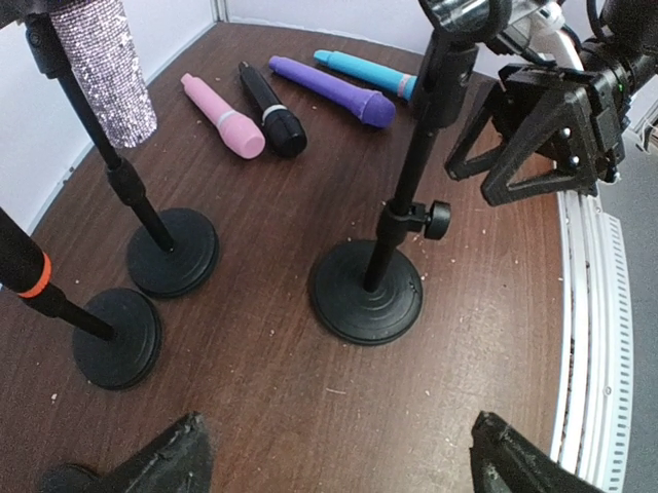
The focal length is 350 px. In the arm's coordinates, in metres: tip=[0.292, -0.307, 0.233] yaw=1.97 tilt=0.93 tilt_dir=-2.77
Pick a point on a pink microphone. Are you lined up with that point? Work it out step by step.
Pink microphone: at (221, 115)
Going straight down, the gripper lands at: (331, 433)
Offset right in the picture: about -0.155 m
Offset up in the picture: about 0.367 m
Picture right, in the arm's axes = (cos(yaw), sin(yaw)) = (cos(1.97), sin(1.97)) = (-0.389, 0.921)
Picture up, in the arm's axes = (-sin(yaw), cos(yaw)) = (-0.921, -0.389)
Move = offset right * picture right + offset up * picture up = -0.155 * (-0.389, 0.921) + 0.367 * (-0.921, -0.389) = (-0.278, -0.286) m
New position = tip + move = (0.292, -0.307) + (-0.278, -0.286) = (0.014, -0.593) m
Distance to move = sqrt((-0.278)^2 + (-0.286)^2) = 0.399 m
Lined up (within 0.02 m)? 0.399 >= 0.02, so no
